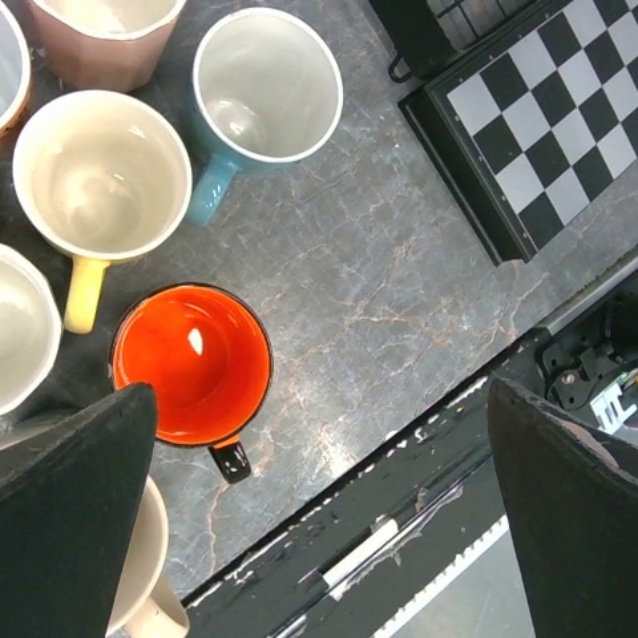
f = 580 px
<question>If a robot asked for the rightmost of the yellow handle at (88, 269) and the light blue handle at (213, 182) picked the yellow handle at (88, 269), did it make a mistake? Format: JSON</question>
<answer>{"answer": "yes"}</answer>
<question>When the wrist drifts left in the image from above the yellow handle at (88, 269), is it going away from or toward the orange cup at (190, 342)? Format: JSON</question>
<answer>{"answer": "away from"}</answer>
<question>Because of the light blue handle at (213, 182), which side of the frame is the risky lane, left or right? Format: JSON</question>
<answer>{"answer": "left"}</answer>
